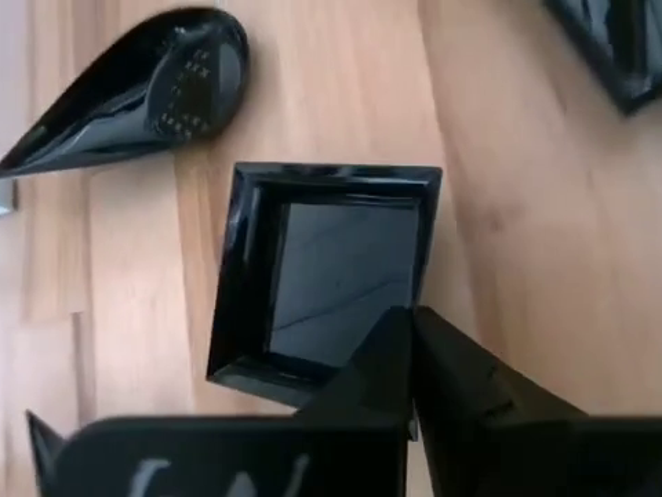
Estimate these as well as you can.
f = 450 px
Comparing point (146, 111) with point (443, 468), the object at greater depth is point (146, 111).
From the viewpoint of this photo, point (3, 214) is 19 cm away.
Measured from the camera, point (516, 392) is 6 cm away.
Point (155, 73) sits 15 cm from the camera.
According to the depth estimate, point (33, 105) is 19 cm from the camera.
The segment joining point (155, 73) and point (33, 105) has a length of 7 cm.
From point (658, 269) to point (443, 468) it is 7 cm.
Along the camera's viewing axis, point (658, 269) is 10 cm out.
